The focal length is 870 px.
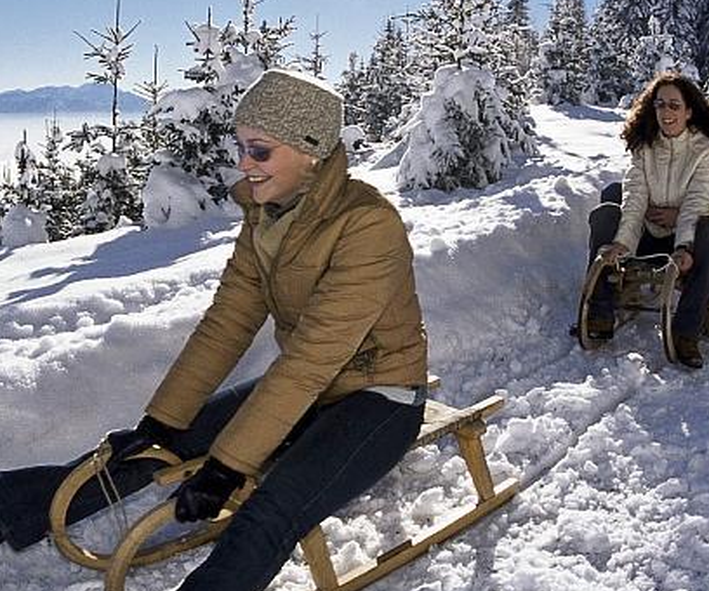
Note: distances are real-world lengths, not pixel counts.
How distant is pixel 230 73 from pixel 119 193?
2977 millimetres

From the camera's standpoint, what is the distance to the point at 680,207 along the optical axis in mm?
5810

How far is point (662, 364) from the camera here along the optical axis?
5488 mm

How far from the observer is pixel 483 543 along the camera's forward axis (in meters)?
3.69

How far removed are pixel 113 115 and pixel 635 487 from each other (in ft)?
44.3

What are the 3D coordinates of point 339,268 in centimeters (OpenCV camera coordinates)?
(-5, -10, 321)

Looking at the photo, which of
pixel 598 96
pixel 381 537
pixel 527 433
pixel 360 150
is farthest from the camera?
pixel 598 96

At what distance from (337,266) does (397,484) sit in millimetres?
1480

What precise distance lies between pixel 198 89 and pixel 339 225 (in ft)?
29.9

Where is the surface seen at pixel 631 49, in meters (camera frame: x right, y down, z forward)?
(13.93, -12.36, 43.22)

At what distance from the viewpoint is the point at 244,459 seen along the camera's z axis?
2.99m

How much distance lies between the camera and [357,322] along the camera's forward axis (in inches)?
125

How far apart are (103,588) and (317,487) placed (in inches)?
41.3

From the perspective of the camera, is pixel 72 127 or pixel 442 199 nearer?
pixel 442 199

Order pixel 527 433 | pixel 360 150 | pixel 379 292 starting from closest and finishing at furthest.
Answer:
pixel 379 292
pixel 527 433
pixel 360 150

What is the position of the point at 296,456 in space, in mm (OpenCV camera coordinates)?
(-207, 572, 3095)

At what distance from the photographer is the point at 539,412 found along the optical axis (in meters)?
4.83

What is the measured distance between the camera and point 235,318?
366cm

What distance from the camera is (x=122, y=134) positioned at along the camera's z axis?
14.3m

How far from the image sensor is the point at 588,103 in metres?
40.5

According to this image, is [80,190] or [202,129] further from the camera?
[80,190]

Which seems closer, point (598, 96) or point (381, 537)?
point (381, 537)

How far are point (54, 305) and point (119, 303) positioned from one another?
0.39m
